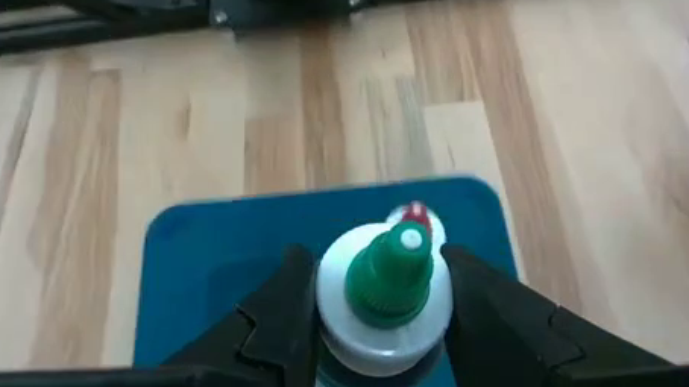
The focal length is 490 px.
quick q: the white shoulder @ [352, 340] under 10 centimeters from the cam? yes
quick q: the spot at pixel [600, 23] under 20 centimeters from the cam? no
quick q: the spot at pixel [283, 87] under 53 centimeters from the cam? yes
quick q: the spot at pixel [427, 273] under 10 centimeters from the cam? yes
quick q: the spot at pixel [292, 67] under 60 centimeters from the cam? yes
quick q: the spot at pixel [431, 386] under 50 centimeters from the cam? yes
